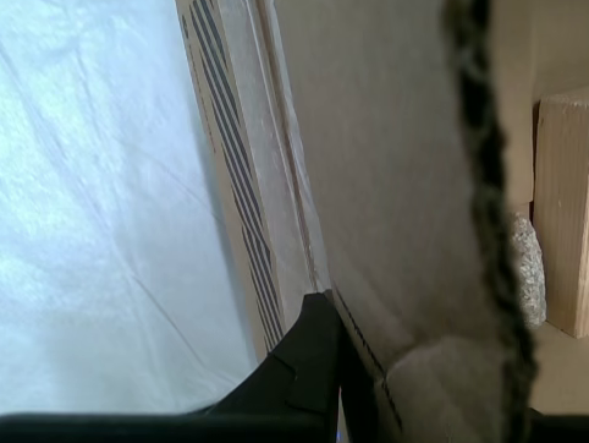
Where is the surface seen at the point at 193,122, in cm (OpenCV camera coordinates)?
(-5.2, -5.1, 25.0)

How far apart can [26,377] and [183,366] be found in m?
0.077

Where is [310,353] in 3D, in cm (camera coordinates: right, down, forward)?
(0.3, 2.0, 7.3)

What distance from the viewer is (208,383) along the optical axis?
0.266 metres

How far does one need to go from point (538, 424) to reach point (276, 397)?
0.032m

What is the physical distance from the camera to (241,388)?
6.3 centimetres

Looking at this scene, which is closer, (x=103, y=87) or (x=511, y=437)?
(x=511, y=437)

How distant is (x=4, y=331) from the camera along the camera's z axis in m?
0.231

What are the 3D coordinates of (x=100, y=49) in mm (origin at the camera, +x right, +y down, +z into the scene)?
(-91, -81, 229)

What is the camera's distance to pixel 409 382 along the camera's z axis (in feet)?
0.208

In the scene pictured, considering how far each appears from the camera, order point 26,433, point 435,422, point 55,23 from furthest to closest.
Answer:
point 55,23 → point 435,422 → point 26,433

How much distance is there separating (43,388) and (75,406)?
0.018m

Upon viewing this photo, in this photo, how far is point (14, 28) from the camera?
21.3cm

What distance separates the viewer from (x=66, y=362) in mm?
240

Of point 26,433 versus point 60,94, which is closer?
point 26,433

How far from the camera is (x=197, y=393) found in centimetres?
26.4

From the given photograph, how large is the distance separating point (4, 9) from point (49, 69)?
0.028 m

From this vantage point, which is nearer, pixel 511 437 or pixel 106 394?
pixel 511 437

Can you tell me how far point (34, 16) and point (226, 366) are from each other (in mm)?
196

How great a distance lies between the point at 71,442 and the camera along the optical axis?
33mm

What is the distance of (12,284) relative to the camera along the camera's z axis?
0.757 ft

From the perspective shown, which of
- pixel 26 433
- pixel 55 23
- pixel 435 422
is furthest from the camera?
pixel 55 23

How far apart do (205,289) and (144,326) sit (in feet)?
0.121
